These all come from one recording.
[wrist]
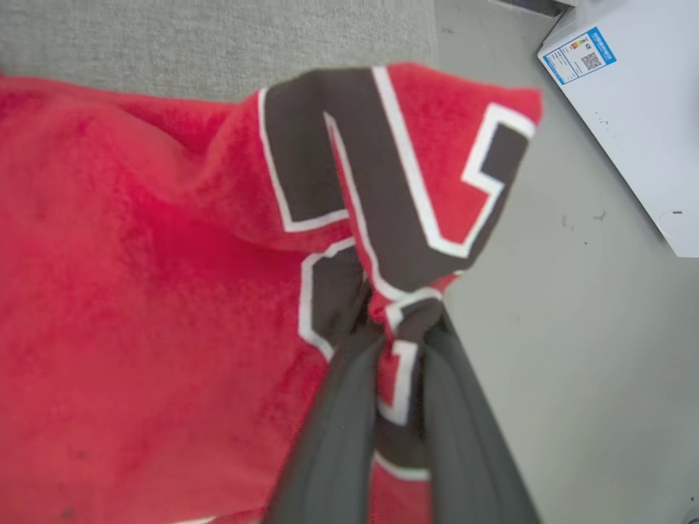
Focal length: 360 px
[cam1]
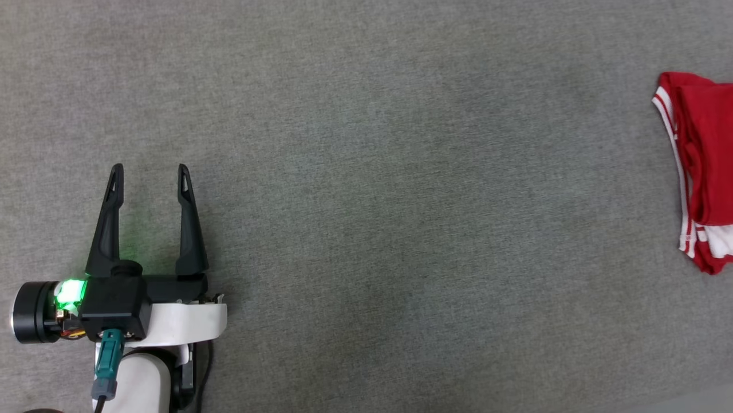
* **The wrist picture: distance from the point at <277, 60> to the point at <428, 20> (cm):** 8.7
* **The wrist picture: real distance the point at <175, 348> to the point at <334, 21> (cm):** 14.6
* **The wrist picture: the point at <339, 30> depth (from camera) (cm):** 15.5
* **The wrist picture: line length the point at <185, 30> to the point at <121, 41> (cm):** 2.1
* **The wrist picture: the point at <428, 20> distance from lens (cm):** 17.6
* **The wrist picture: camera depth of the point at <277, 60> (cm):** 14.5
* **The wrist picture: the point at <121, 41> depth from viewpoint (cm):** 12.5
